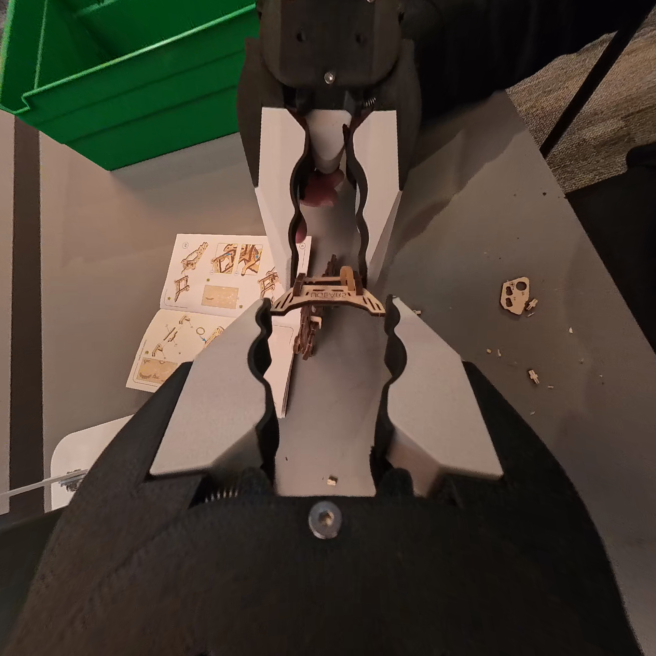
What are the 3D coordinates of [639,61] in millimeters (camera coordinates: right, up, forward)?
(1036, 887, 916)

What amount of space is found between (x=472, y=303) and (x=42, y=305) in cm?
49.0

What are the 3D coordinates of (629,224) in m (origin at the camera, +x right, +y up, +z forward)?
(0.253, 0.087, 0.231)

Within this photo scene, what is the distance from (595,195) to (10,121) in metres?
0.788

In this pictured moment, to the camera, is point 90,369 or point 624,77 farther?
point 624,77

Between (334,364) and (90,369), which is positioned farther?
(90,369)

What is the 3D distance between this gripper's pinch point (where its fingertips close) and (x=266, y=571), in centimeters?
12.2

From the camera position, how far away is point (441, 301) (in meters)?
0.245

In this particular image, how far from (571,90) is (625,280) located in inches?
48.15

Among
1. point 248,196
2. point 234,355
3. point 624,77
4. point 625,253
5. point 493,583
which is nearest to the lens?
point 493,583

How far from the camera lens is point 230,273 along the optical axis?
0.289m

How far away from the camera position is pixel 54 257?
0.352 m

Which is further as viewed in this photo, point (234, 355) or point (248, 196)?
point (248, 196)

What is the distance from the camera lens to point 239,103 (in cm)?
14.7

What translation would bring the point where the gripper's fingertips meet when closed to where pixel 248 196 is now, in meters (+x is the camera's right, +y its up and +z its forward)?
(-0.090, 0.132, 0.157)

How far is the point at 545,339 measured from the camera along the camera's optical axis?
0.730ft

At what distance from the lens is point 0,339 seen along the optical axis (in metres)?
0.345

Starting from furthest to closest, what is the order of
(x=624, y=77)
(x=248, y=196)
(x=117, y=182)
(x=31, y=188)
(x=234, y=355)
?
1. (x=624, y=77)
2. (x=31, y=188)
3. (x=117, y=182)
4. (x=248, y=196)
5. (x=234, y=355)

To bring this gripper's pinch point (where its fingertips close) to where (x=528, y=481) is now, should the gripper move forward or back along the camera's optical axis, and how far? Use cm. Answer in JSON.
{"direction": "back", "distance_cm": 9.3}

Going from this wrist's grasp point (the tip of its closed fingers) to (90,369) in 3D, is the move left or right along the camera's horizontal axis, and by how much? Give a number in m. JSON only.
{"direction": "left", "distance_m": 0.268}

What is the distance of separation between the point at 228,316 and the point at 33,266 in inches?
11.69

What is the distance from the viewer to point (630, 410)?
203 mm

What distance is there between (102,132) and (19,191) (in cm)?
20.8

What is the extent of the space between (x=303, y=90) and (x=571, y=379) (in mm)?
270

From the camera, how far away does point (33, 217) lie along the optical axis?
374 millimetres

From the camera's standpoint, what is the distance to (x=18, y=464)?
1.002ft

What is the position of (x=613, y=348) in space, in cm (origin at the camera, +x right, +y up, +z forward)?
(22.0, -1.6, 21.2)
